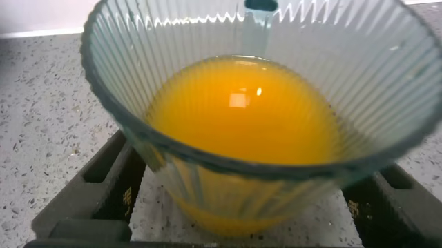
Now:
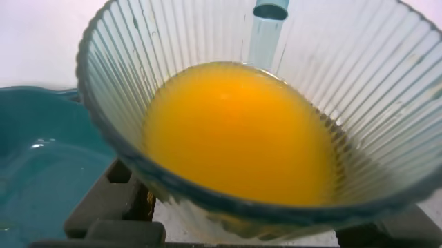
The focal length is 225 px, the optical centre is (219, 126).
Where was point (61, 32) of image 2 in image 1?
out of view
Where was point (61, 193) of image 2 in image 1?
out of view
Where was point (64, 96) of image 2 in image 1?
out of view
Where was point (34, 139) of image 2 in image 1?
out of view
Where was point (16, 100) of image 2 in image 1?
out of view
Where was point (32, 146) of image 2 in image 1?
out of view
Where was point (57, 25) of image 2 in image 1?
out of view
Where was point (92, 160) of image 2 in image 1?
out of view
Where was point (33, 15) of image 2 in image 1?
out of view
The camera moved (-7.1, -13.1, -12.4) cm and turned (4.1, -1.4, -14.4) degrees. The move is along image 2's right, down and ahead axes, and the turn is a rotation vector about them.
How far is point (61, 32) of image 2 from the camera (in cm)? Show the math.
In image 1: out of view, so can't triangulate
Depth ≈ 23.4 cm
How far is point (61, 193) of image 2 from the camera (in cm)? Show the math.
In image 1: out of view, so can't triangulate
Depth ≈ 27.3 cm
